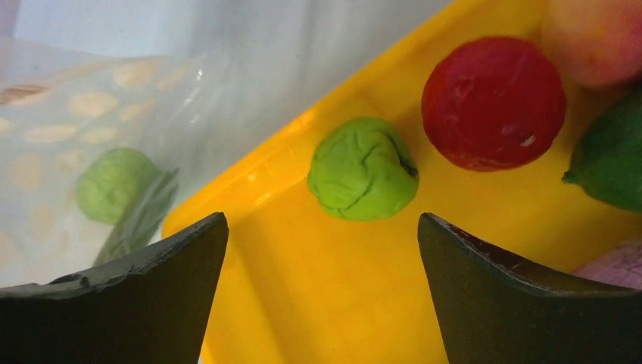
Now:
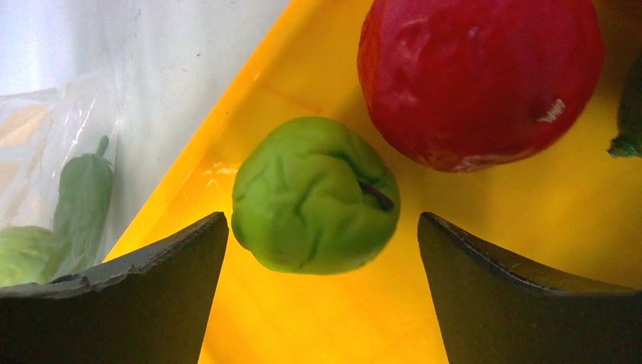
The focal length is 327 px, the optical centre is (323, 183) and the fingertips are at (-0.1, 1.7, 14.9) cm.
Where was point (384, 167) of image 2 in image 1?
[410, 157]
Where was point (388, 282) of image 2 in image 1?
[401, 239]
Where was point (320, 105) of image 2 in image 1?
[385, 111]
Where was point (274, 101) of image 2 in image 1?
[362, 103]
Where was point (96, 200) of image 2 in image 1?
[192, 145]
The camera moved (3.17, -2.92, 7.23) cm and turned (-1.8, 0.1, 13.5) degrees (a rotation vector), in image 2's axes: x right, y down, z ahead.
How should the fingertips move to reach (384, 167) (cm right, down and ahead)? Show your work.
In image 1: (410, 157)
Lens distortion: small
With the camera's turn undone = (410, 157) rotated by (1.8, -0.1, -13.5) degrees = (400, 127)
Shift in y = 127 - 167 = -40 px
Pixels from centre = 127 - 183 = -56 px
Depth = (focal length * move down - pixels from centre * move ahead) / shift = (327 * (-2.92) - (-56) * 7.23) / (-40) = (-954.84 - (-404.88)) / (-40) = -549.96 / (-40) = 13.7 cm
Right of the camera = (x - centre x) * depth / focal length = (384 - 323) * 13.7 / 327 = 2.6 cm
Down from the camera = (y - centre y) * depth / focal length = (167 - 183) * 13.7 / 327 = -0.7 cm
From the fingertips = (right, down, depth) - fingertips = (2.6, -0.7, 13.7) - (-0.1, 1.7, 14.9) = (2.7, -2.4, -1.2) cm
Would the fingertips close on that exact spot? no
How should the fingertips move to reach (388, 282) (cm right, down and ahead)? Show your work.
In image 1: (401, 239)
Lens distortion: small
With the camera's turn undone = (401, 239) rotated by (1.8, -0.1, -13.5) degrees = (410, 209)
Shift in y = 209 - 282 = -73 px
Pixels from centre = 209 - 183 = 26 px
Depth = (focal length * move down - pixels from centre * move ahead) / shift = (327 * (-2.92) - 26 * 7.23) / (-73) = (-954.84 - 187.98) / (-73) = -1142.82 / (-73) = 15.7 cm
Right of the camera = (x - centre x) * depth / focal length = (388 - 323) * 15.7 / 327 = 3.1 cm
Down from the camera = (y - centre y) * depth / focal length = (282 - 183) * 15.7 / 327 = 4.8 cm
From the fingertips = (right, down, depth) - fingertips = (3.1, 4.8, 15.7) - (-0.1, 1.7, 14.9) = (3.2, 3.1, 0.8) cm
Would the fingertips close on that exact spot? no
